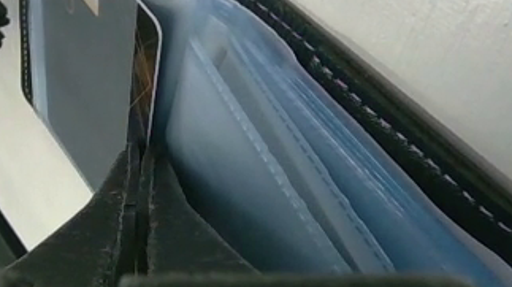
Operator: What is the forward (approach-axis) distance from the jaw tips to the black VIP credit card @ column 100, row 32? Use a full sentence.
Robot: The axial distance from the jaws to the black VIP credit card @ column 100, row 32 is 0.018 m.
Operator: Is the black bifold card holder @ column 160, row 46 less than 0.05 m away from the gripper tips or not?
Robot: Yep
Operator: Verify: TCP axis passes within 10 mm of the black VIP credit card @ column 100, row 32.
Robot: Nope
